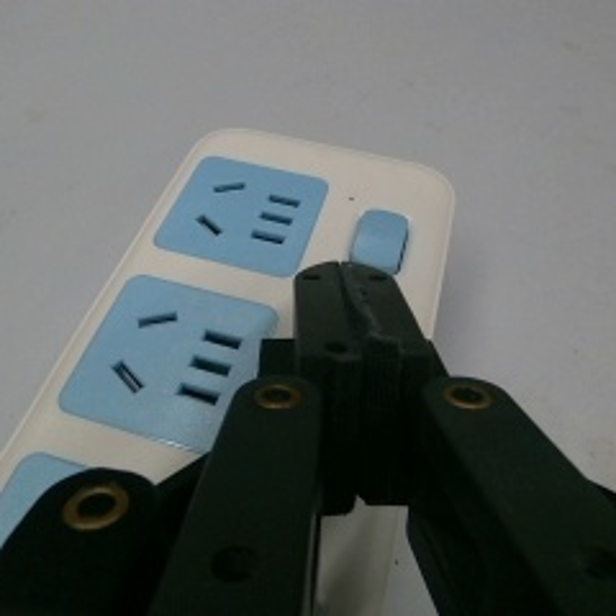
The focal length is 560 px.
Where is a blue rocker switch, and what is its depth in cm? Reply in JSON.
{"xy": [381, 234], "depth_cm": 12.9}
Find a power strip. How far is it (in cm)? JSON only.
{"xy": [278, 204], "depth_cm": 13.6}
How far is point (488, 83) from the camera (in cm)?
21.4
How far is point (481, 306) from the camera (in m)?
0.153
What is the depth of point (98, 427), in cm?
10.1
